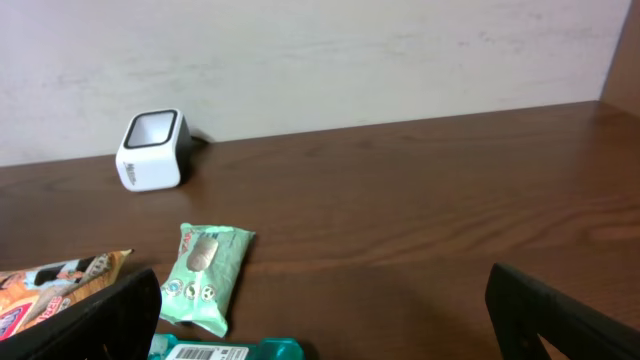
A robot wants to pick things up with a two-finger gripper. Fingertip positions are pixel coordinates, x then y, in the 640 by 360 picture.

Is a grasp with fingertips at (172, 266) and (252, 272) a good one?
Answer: Yes

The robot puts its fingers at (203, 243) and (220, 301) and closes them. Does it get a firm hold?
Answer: No

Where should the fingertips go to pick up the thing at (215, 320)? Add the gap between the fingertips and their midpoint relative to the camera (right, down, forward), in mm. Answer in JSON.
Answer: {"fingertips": [[162, 300], [254, 261]], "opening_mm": 90, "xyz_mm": [-103, 98, 312]}

